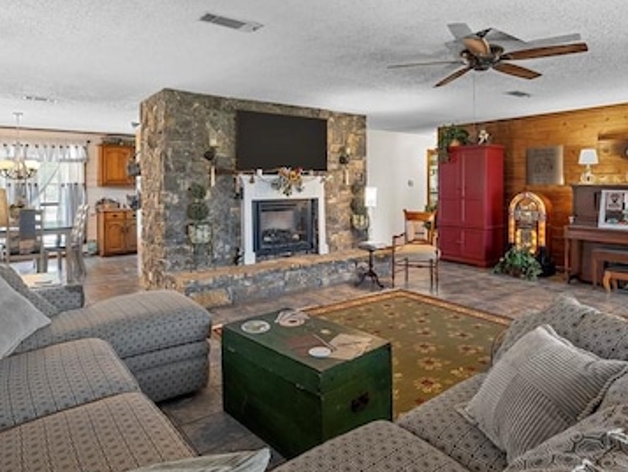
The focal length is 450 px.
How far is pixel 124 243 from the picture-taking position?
8726mm

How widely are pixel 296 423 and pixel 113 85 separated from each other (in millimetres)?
3959

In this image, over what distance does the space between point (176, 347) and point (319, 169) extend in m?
3.78

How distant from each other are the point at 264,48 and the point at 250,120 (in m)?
2.25

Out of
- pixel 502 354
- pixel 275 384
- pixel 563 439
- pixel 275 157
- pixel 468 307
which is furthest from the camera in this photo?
pixel 275 157

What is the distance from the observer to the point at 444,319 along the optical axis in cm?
422

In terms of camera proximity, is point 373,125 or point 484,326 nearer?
point 484,326

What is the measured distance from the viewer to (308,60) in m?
3.64

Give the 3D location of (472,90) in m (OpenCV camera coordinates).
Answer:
(1.79, -1.64, 4.80)

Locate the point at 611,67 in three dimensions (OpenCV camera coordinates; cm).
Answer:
(266, -150, 369)

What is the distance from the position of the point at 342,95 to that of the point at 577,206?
3.55 m

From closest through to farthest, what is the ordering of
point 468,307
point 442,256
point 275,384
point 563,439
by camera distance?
1. point 563,439
2. point 275,384
3. point 468,307
4. point 442,256

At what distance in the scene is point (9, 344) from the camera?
246 centimetres

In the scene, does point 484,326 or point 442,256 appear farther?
point 442,256

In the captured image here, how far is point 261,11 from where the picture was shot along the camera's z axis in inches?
101

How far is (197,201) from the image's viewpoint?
5.25 metres

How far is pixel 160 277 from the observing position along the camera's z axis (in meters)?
5.28

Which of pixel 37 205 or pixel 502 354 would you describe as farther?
pixel 37 205

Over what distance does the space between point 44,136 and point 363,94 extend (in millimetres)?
6376

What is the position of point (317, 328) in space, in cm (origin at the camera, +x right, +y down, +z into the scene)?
(4, 50, 262)

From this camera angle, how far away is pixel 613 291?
528cm

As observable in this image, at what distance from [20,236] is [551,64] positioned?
663 cm

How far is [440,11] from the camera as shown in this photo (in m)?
2.50
